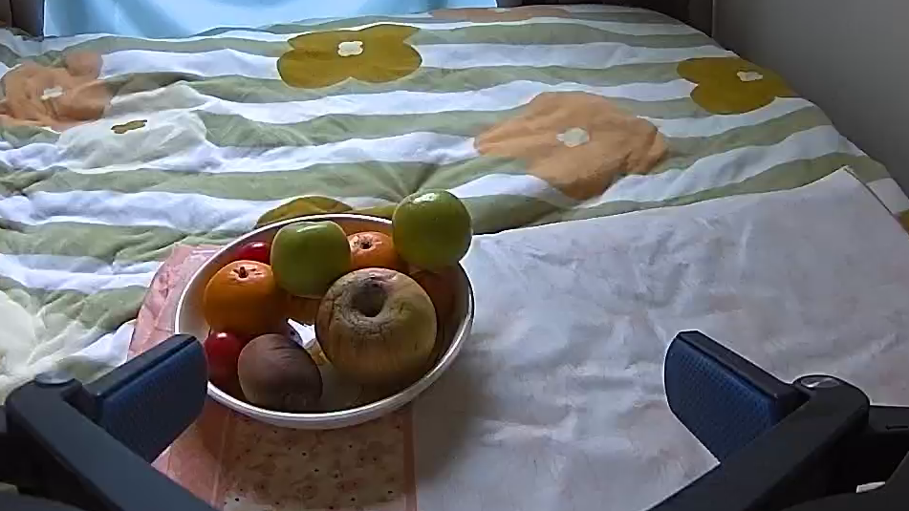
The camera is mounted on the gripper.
### Looking at the large brownish apple, how wide is it (cm)?
approx. 7.1 cm

### The white bowl at (340, 417) and the kiwi at (276, 374): distance (cm)?
approx. 4.6 cm

